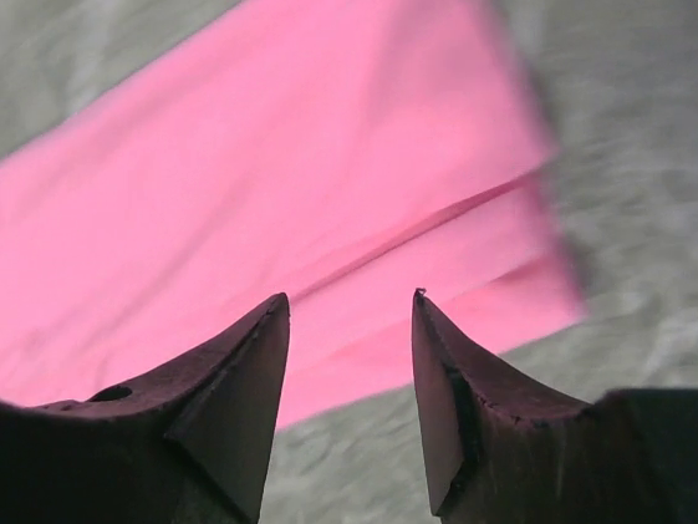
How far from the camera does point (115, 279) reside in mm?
295

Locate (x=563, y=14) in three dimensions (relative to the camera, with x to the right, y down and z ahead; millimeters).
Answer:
(91, -105, 199)

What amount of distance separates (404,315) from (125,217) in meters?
0.166

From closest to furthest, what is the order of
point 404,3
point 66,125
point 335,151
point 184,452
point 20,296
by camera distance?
point 184,452 < point 404,3 < point 335,151 < point 66,125 < point 20,296

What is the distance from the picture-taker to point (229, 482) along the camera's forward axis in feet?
0.294

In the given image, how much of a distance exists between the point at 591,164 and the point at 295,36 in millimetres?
149

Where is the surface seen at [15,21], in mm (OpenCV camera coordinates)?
(-169, -122, 247)

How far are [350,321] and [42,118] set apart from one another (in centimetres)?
20.0

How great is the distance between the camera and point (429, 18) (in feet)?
0.686

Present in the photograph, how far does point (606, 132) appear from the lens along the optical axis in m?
0.214

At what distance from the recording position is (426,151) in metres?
0.232

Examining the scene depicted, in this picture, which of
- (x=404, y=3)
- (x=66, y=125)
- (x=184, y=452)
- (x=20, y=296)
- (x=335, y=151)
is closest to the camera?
(x=184, y=452)

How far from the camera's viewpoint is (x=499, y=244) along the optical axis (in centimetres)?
24.2

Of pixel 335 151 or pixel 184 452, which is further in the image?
pixel 335 151

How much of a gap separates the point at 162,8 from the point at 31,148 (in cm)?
11.3

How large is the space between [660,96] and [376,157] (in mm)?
128

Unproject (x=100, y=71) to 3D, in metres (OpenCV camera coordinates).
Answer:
(-0.127, -0.097, 0.248)

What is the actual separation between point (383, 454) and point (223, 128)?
0.215 m

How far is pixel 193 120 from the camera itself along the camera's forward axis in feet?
0.813

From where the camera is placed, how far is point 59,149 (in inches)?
10.60

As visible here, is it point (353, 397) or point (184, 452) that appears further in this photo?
point (353, 397)

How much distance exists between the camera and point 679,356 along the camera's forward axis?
24.7 cm
